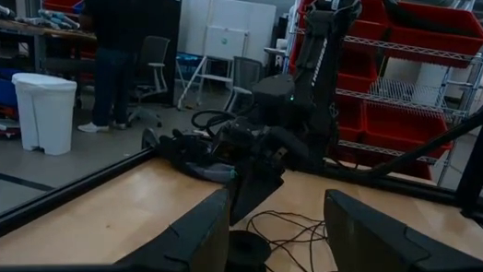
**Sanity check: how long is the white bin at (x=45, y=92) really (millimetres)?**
585 mm

